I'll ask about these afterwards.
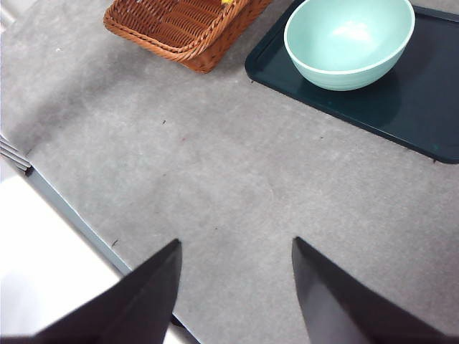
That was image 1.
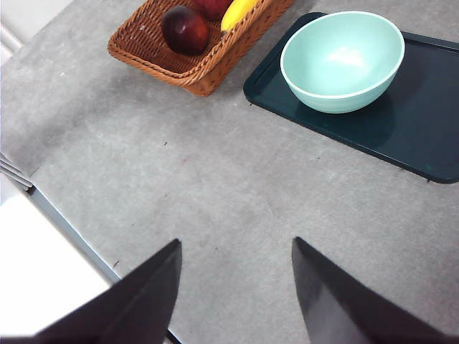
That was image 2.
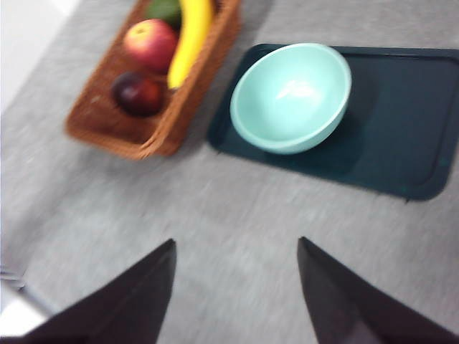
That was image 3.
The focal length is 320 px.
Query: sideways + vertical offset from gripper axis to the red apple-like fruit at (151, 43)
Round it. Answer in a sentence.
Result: Depth aside, aligning with the red apple-like fruit at (151, 43) needs a move of 12 cm left and 7 cm up.
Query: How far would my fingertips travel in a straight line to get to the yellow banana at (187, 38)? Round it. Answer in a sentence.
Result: The distance from the fingertips to the yellow banana at (187, 38) is 39 cm.
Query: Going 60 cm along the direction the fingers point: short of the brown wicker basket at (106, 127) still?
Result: No
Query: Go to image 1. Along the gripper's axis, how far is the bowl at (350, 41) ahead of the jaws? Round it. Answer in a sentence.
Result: In the gripper's forward direction, the gap from the tips to the bowl at (350, 41) measures 29 cm.
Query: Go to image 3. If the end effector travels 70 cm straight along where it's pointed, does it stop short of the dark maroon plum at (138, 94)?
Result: No
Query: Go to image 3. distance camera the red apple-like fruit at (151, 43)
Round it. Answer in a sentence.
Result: Measured from the camera, the red apple-like fruit at (151, 43) is 45 cm away.
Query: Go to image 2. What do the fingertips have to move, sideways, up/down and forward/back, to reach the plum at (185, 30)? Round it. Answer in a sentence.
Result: I can touch the plum at (185, 30) with my fingertips by moving 7 cm left, 9 cm up and 37 cm forward.
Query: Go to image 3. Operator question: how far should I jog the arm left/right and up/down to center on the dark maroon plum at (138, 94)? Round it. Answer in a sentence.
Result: The lateral and vertical move bringing the gripper in line with the dark maroon plum at (138, 94) is 13 cm left and 1 cm up.
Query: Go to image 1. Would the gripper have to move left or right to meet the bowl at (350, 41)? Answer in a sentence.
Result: In the photo, the bowl at (350, 41) is found to the right of the gripper.
